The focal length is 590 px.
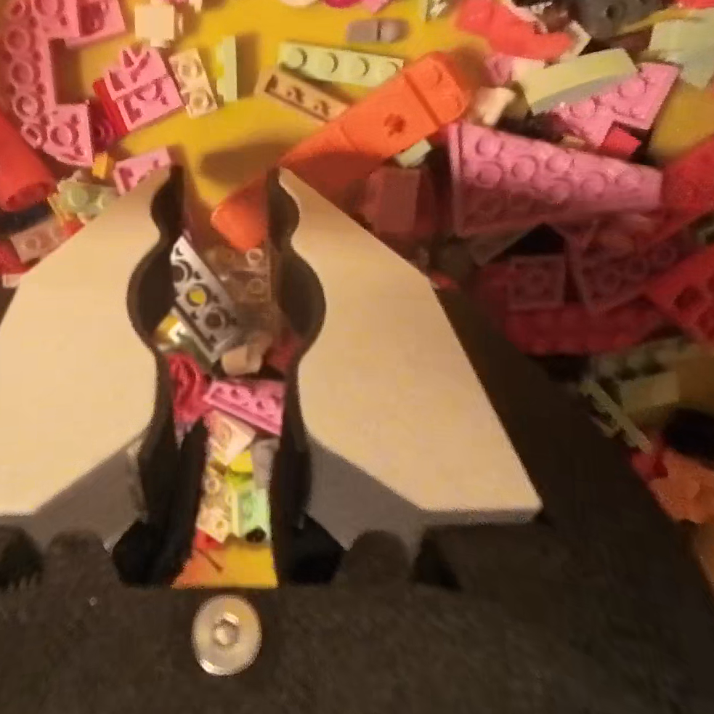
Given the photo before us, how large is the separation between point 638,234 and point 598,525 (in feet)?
0.387

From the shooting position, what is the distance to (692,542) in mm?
228

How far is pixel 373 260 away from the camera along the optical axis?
10.3cm

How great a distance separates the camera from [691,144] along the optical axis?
0.171 meters

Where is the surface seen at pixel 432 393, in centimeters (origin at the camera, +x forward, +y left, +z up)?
(8.4, -0.9, -0.4)

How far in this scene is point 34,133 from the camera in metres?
0.132

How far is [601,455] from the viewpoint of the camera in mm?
81

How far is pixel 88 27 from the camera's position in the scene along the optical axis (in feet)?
0.410

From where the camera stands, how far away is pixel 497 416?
0.272 feet

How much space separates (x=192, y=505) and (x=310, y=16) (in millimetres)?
142

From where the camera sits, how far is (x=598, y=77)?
5.79 inches

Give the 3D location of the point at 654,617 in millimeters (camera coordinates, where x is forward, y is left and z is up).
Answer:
(68, -26, -23)

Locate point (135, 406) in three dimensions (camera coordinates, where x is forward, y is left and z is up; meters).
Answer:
(0.074, 0.029, -0.006)

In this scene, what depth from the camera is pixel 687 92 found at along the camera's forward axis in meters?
0.165
